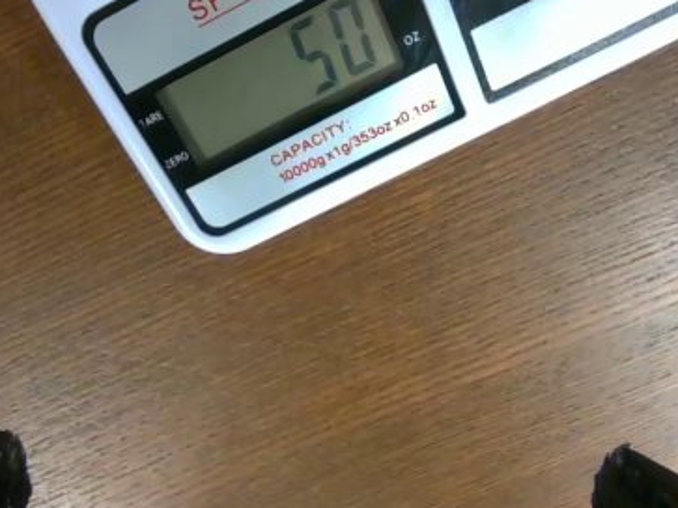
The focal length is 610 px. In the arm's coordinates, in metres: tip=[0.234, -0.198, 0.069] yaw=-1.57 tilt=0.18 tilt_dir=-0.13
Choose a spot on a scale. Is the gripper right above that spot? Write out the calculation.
Scale: pixel (297, 55)
Where the gripper would land: (315, 304)
Gap right in the picture ≈ -0.005 m
Gap up in the picture ≈ 0.066 m
Picture right, in the arm's axes = (cos(yaw), sin(yaw)) = (cos(-1.57), sin(-1.57)) = (0.001, -1.000)
Picture up, in the arm's axes = (-sin(yaw), cos(yaw)) = (1.000, 0.001)
Move = gap right × picture right + gap up × picture up = -0.005 × (0.001, -1.000) + 0.066 × (1.000, 0.001) = (0.066, 0.005) m
Goal = tip + move = (0.234, -0.198) + (0.066, 0.005) = (0.300, -0.193) m
Distance to move = √(0.066² + 0.005²) = 0.066 m
Lined up (within 0.02 m)? 0.066 ≥ 0.02, so no
